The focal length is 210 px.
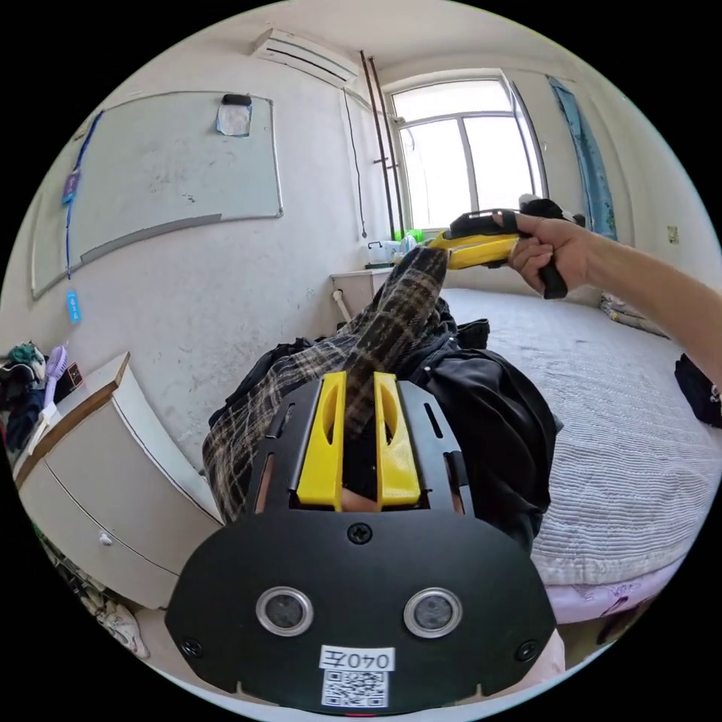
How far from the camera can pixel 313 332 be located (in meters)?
1.632

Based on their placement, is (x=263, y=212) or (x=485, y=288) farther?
(x=485, y=288)

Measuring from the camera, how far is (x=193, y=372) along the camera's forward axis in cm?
107.9

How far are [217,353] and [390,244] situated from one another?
1.657m

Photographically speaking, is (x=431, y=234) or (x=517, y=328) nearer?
(x=517, y=328)

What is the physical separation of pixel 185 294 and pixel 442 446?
1501 mm

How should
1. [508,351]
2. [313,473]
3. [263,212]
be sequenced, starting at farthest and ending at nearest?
[263,212] → [508,351] → [313,473]

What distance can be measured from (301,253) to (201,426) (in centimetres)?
142.8

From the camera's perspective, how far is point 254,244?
1179mm

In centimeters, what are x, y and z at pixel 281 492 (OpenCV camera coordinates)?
(-2.8, 4.2, 6.0)

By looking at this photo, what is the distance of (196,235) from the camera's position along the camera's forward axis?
0.898 meters

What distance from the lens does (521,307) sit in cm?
127.4

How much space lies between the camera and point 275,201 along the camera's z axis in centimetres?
117.7

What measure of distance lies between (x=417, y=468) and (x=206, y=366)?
150.1cm

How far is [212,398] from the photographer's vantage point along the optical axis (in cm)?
119.2

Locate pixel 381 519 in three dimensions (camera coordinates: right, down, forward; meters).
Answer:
(0.004, 0.042, 0.049)

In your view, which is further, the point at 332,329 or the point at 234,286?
the point at 332,329

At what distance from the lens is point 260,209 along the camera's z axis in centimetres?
112.7

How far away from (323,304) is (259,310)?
52.0 centimetres

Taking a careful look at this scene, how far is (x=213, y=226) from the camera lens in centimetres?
95.8

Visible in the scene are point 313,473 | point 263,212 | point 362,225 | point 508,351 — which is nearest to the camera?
point 313,473

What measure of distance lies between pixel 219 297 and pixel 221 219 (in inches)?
20.77

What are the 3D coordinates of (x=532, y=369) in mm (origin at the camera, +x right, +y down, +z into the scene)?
(556, 9, 583)
